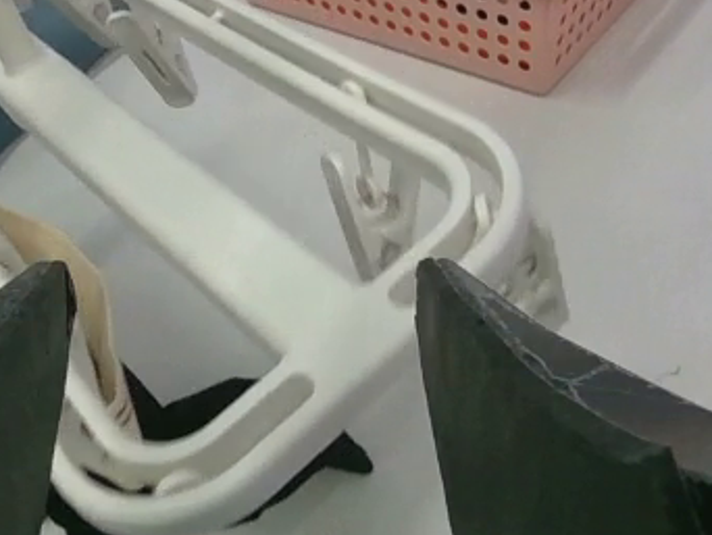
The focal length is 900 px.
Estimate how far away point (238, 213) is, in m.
0.23
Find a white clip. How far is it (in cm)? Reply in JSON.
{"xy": [379, 211], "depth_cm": 26.6}
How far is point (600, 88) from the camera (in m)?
0.59
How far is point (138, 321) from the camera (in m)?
0.51
